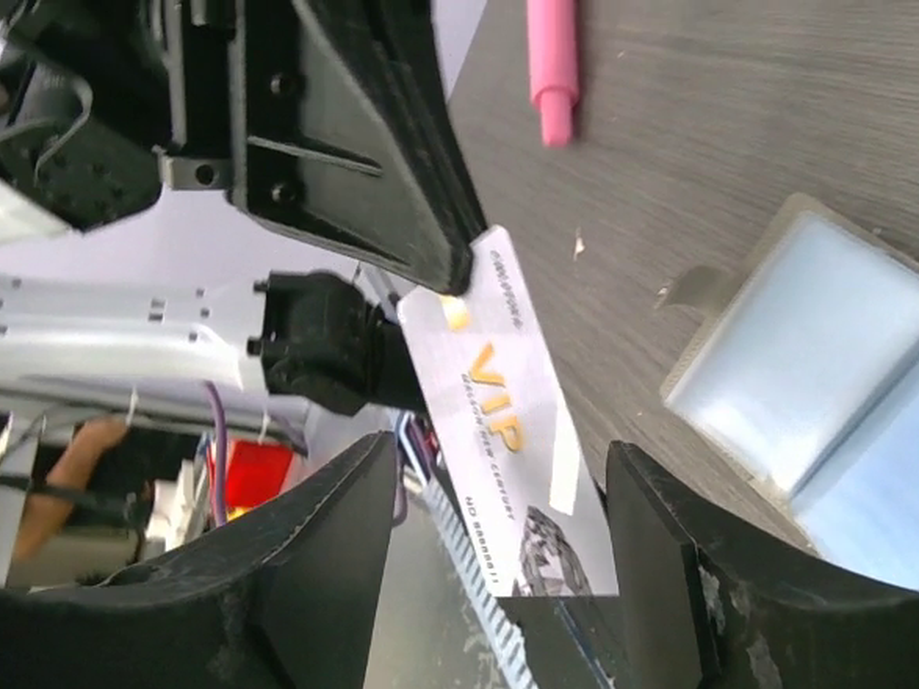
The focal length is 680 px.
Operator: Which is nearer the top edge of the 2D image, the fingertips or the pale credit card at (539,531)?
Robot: The fingertips
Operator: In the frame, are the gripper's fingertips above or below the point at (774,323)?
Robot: Below
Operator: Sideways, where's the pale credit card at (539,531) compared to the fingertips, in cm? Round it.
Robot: Right: 1 cm
